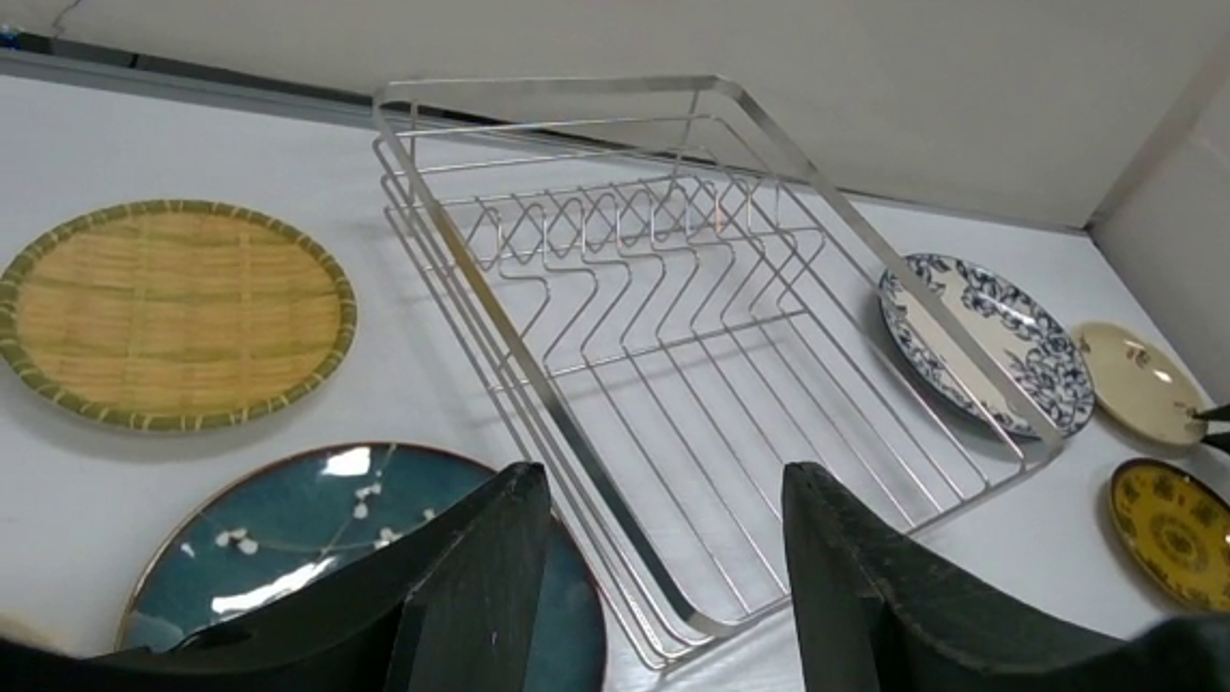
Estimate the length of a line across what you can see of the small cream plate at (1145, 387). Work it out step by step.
Physical span ≈ 14.8 cm
Opposite edges: (1081, 327), (1195, 441)
Span in pixels = sqrt((1195 - 1081)^2 + (441 - 327)^2) = 161 px
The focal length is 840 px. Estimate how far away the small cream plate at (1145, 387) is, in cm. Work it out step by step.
Distance = focal length * physical span / span in pixels = 840 * 14.8 / 161 = 77.2 cm
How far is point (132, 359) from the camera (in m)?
0.456
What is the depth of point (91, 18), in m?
0.596
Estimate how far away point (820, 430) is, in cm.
62.5
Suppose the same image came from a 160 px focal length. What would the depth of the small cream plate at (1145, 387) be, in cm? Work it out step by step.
Distance = focal length * physical span / span in pixels = 160 * 14.8 / 161 = 14.7 cm
